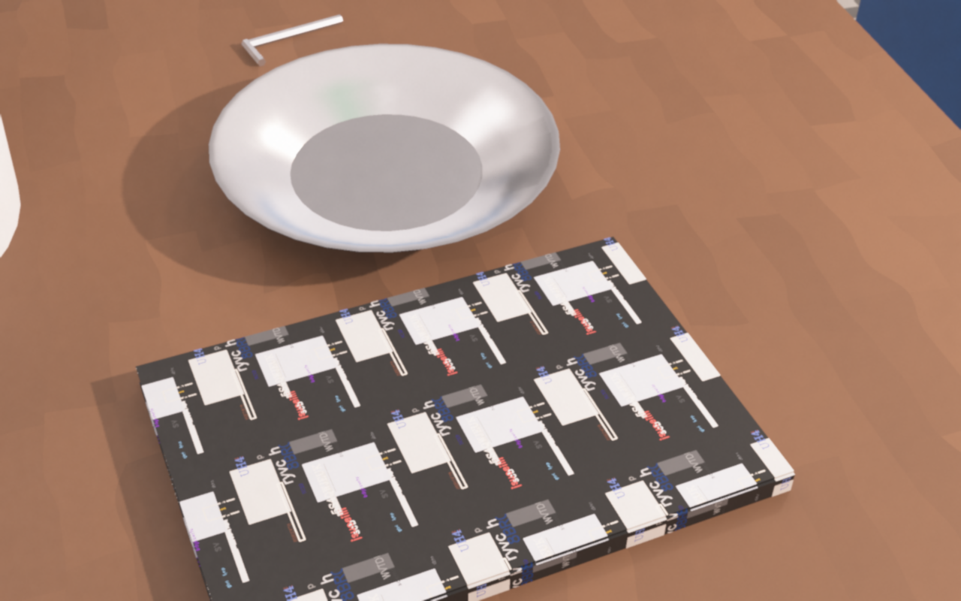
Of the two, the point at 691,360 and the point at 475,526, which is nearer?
the point at 475,526

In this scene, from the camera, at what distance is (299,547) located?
43.5 centimetres

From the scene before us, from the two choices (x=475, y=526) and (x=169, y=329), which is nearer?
(x=475, y=526)

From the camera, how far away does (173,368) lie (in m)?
0.494

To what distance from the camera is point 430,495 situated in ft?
1.484

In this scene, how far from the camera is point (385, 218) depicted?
571 mm

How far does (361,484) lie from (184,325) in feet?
0.386

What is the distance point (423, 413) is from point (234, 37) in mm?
292

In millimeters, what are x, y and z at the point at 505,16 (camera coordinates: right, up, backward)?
(14, 153, -705)

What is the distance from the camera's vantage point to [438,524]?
443 millimetres

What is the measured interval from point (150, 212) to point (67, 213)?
3.6 cm

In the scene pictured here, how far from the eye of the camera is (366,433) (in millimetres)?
473

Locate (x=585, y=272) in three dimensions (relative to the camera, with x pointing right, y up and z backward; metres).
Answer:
(0.044, 0.012, -0.539)

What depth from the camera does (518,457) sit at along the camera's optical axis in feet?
1.527

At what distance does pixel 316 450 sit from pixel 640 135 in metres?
0.248

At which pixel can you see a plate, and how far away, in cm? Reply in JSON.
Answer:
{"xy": [384, 148], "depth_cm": 60.9}

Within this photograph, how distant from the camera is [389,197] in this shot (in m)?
0.582

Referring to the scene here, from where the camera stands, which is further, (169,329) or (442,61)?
(442,61)
